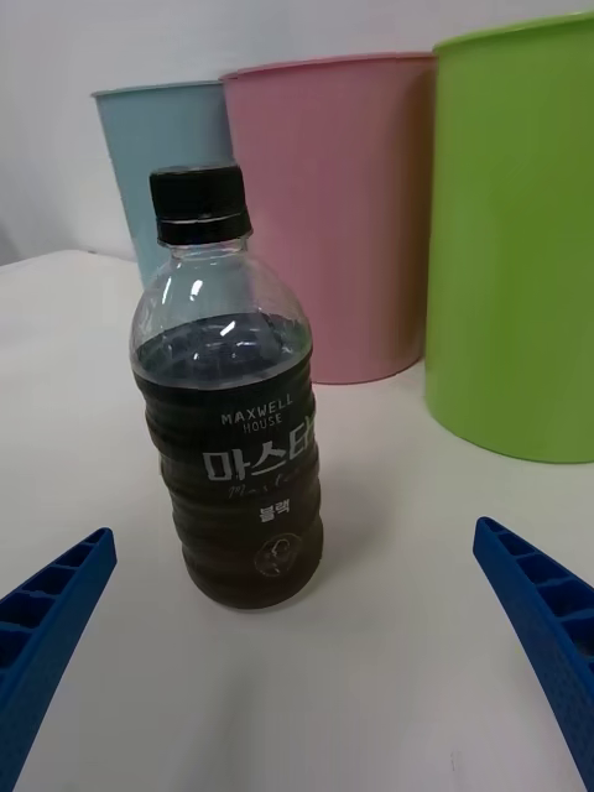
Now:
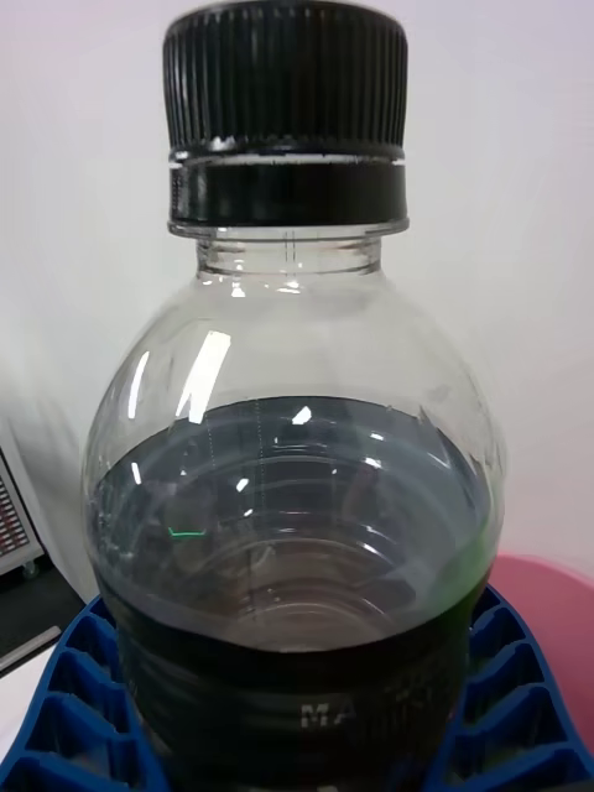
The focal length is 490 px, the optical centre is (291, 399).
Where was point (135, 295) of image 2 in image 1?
out of view
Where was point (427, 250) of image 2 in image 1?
out of view
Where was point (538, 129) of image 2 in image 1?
out of view
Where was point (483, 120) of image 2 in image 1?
out of view
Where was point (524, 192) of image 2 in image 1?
out of view
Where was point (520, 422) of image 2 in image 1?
out of view
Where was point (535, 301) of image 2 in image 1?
out of view
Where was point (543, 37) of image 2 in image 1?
out of view
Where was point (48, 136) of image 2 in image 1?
out of view
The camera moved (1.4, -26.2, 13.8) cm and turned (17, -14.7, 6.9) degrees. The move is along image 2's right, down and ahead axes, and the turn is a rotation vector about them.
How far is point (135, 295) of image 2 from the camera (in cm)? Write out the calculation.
Same point in image 1: out of view, so can't triangulate
Depth by eye: about 61.8 cm
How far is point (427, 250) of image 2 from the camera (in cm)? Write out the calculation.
Same point in image 1: out of view, so can't triangulate
Depth by eye: about 28.9 cm
